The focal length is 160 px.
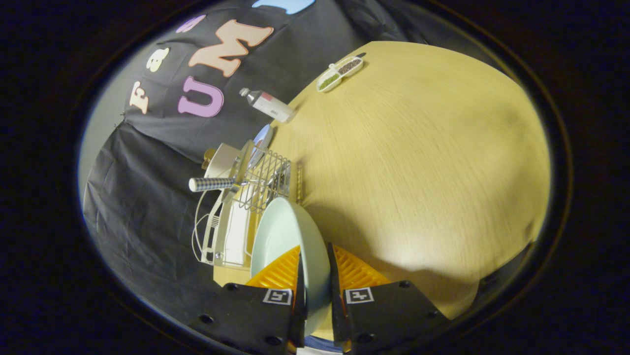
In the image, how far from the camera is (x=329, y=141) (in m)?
0.242

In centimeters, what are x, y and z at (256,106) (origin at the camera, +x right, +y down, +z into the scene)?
(-18.0, -25.7, 39.1)

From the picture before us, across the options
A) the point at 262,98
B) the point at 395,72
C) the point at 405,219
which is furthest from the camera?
the point at 262,98

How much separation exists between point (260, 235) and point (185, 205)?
3.153ft

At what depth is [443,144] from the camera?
0.369 feet

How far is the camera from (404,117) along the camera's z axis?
0.153 m

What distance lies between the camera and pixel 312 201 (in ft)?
0.706

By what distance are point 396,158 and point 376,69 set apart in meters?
0.244

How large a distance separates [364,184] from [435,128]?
0.340 ft

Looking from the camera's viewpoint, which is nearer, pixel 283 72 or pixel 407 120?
pixel 407 120

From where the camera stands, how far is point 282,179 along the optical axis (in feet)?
0.793

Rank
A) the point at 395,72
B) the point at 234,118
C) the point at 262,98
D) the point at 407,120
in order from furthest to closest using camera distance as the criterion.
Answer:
the point at 234,118
the point at 262,98
the point at 395,72
the point at 407,120

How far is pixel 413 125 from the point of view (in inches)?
5.59

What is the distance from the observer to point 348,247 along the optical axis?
0.148m

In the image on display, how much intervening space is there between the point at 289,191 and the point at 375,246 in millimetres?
148

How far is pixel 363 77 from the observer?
24.5 cm

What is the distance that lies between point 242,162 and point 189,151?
1142 millimetres

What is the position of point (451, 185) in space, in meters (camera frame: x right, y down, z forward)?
(0.107, 0.001, 0.098)

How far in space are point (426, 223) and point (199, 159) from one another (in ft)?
4.381

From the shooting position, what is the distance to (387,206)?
0.450 feet

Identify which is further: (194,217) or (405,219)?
(194,217)

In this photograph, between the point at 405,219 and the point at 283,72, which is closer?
the point at 405,219

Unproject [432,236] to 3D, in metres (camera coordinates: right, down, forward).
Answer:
(0.087, 0.046, 0.094)
